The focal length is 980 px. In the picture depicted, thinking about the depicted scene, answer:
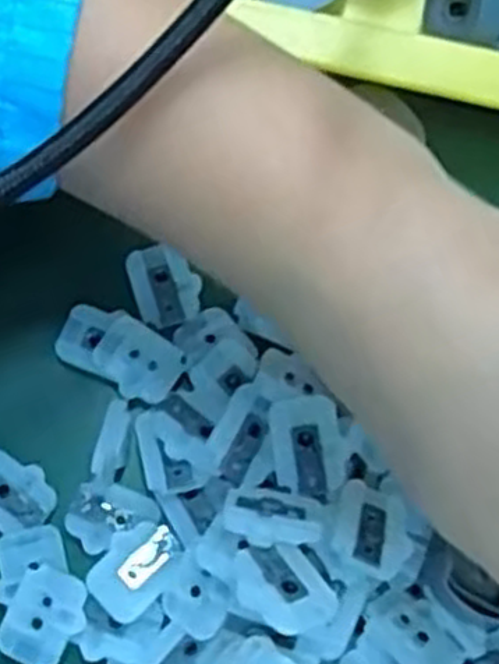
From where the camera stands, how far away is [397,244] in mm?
166

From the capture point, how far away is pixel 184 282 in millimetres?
253

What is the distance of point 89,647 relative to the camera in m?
0.227

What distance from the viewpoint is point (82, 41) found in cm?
17.4

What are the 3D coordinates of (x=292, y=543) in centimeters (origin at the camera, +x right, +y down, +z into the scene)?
(0.9, 4.5, 21.2)

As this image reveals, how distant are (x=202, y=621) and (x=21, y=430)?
6.8 centimetres

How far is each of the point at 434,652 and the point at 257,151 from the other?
11.9cm

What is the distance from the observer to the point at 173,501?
235 mm

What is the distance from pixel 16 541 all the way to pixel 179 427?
0.048 meters

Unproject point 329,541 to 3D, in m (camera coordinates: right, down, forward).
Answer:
(0.017, 0.045, 0.213)

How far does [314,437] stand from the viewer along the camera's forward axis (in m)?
0.224

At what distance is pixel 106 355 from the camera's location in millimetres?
245

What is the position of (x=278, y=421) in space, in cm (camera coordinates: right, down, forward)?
(0.6, 2.0, 22.5)

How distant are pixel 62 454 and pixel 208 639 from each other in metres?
0.059

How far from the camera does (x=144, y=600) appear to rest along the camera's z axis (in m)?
0.227

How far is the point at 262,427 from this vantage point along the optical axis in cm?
22.7

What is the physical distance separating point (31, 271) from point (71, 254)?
0.46 inches

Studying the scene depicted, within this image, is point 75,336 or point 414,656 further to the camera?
point 75,336

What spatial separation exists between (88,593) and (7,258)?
90mm
